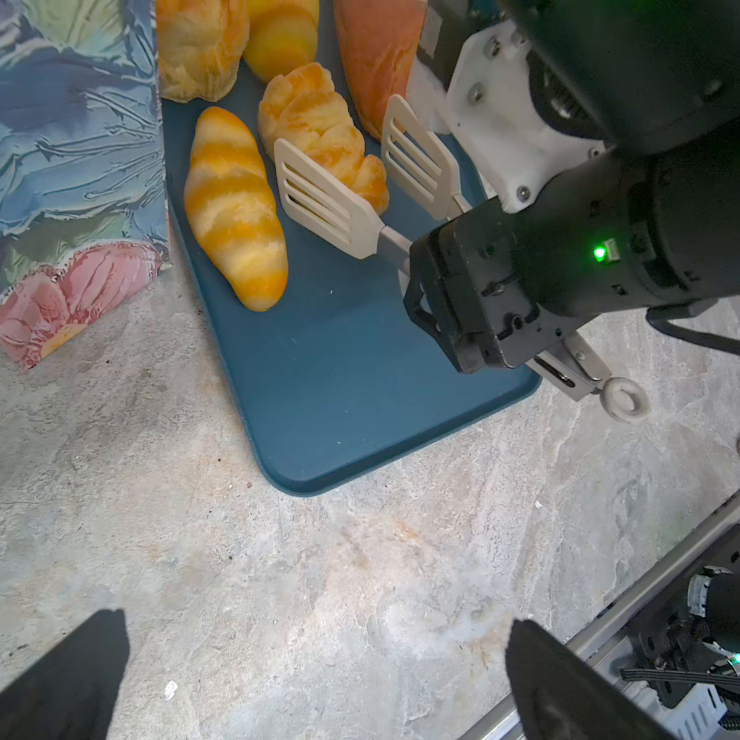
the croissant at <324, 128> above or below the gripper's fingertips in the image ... above
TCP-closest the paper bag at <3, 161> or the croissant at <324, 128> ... the paper bag
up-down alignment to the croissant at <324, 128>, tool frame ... 11.2 cm up
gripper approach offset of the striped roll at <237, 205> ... 22.2 cm
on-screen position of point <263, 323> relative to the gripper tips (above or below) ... above
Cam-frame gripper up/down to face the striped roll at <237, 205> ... up
